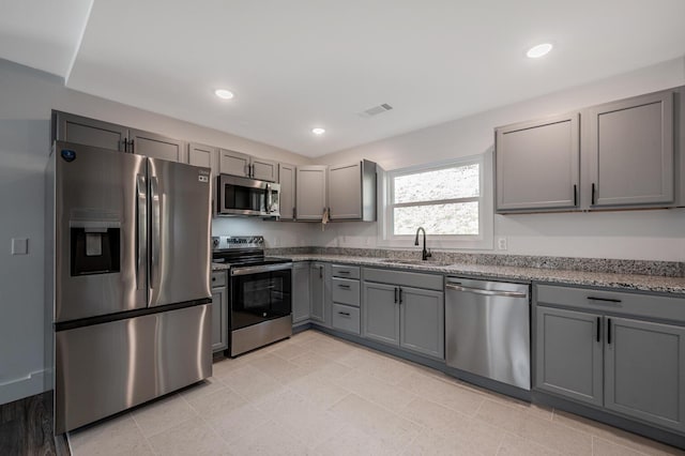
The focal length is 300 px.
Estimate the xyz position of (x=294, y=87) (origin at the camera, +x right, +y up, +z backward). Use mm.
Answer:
(-415, 1225, -2578)

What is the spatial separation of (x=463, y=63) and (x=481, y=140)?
1.08m

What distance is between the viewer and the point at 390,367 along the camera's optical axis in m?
2.82

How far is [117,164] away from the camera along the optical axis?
2018 mm

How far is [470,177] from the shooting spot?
3254 mm

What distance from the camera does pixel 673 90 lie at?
1.98 metres

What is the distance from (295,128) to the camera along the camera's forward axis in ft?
11.7

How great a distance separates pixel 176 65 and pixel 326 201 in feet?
7.68

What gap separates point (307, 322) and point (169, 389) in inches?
70.3

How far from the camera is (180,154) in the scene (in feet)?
9.82

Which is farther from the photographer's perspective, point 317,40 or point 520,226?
point 520,226

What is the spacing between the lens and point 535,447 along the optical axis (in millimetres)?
1761

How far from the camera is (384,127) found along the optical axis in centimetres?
356

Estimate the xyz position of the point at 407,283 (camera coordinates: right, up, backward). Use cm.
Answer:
(64, -54, -291)

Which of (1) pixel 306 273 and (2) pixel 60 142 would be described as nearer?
(2) pixel 60 142

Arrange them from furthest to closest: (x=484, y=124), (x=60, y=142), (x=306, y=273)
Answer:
(x=306, y=273)
(x=484, y=124)
(x=60, y=142)

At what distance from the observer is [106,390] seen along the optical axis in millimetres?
1964

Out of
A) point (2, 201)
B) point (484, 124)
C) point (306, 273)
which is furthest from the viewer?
point (306, 273)

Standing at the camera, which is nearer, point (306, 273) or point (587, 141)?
point (587, 141)

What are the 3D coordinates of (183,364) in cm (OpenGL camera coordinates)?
(-126, -108, -234)

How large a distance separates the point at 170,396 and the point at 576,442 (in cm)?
282

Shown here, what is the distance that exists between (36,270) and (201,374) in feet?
5.06

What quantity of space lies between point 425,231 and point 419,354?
1.38 metres
